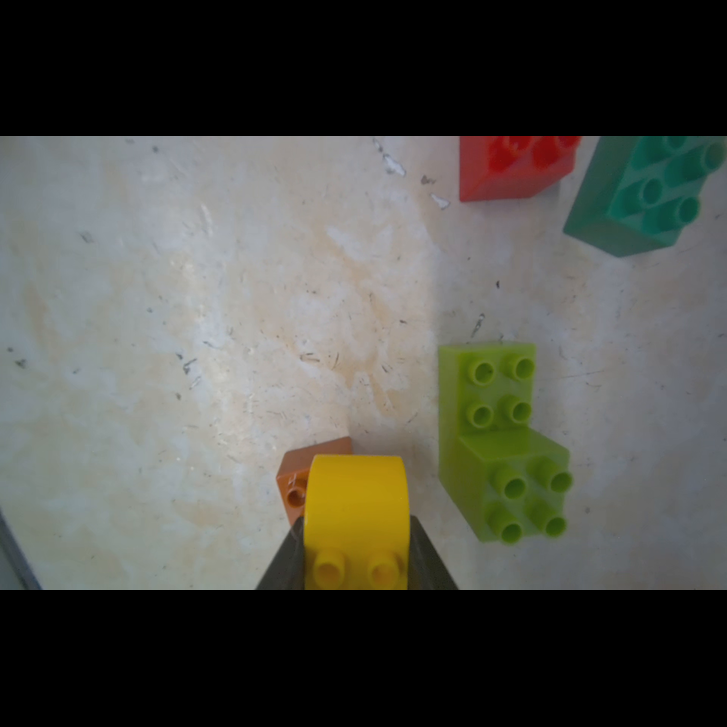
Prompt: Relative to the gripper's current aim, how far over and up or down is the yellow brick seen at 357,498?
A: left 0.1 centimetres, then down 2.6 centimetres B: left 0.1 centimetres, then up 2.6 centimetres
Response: B

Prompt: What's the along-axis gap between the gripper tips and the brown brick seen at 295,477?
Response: 1.0 centimetres.

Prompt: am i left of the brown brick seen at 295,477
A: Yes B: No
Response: B

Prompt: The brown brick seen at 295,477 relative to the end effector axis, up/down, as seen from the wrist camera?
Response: Up 1.0 centimetres.

